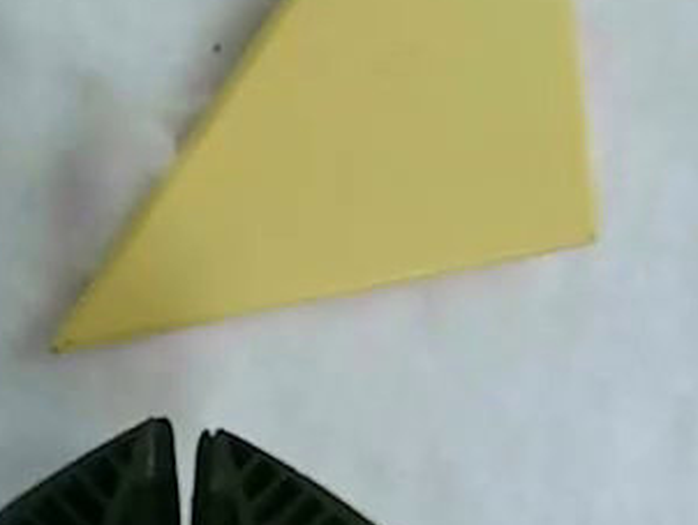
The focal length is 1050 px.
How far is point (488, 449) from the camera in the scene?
0.159 metres

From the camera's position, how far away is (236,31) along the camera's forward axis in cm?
14.3

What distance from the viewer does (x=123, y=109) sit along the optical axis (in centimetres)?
14.0

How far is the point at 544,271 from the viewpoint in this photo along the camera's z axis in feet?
0.520

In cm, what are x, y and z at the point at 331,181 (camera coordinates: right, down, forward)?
(-0.2, -1.1, 14.4)

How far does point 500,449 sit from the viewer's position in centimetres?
15.9

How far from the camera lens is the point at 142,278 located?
13.9 centimetres

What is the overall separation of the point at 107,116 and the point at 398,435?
62 mm

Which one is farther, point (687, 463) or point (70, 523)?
point (687, 463)

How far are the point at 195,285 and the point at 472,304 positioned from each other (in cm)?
4.1

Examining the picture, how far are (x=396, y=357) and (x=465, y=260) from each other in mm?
18

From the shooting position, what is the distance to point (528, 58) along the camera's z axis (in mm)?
148

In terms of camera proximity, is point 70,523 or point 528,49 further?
point 528,49

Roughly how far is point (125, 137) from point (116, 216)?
11 millimetres

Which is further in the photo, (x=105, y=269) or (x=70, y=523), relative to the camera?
(x=105, y=269)

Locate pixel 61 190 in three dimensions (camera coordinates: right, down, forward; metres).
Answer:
(-0.039, -0.010, 0.139)

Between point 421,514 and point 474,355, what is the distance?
0.082 ft

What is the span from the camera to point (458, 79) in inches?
5.76

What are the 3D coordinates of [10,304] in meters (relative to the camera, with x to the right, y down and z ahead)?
(-0.046, 0.006, 0.139)

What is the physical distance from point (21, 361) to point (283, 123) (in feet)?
0.158

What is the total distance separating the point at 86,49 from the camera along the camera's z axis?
138 mm
